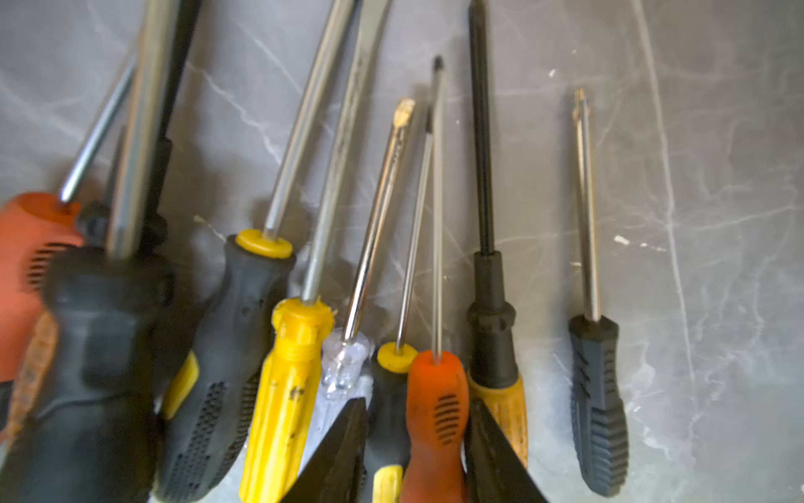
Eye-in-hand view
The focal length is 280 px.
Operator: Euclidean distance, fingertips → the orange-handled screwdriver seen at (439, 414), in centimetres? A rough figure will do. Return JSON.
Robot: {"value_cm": 2}
